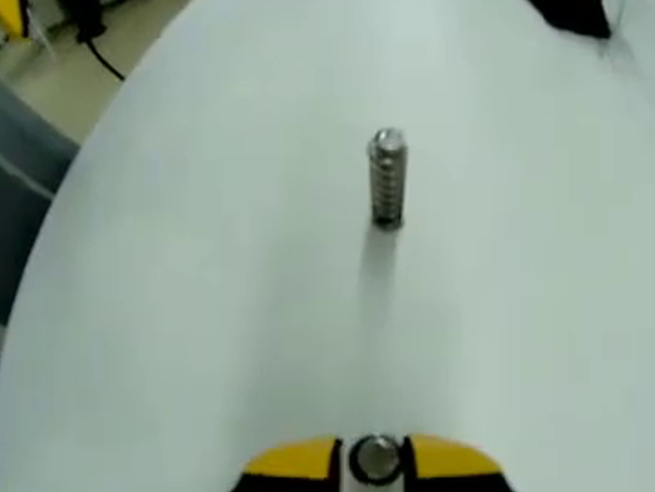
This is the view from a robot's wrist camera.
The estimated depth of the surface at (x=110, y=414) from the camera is 15.7 centimeters.
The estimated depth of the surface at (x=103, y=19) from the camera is 233.6 centimeters.
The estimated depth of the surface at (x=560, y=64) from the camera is 24.6 centimeters.
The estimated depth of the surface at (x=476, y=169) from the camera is 20.1 centimeters.
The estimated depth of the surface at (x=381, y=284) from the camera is 17.4 centimeters.
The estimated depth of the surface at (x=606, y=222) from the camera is 17.4 centimeters.
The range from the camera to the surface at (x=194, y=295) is 18.3 centimeters.
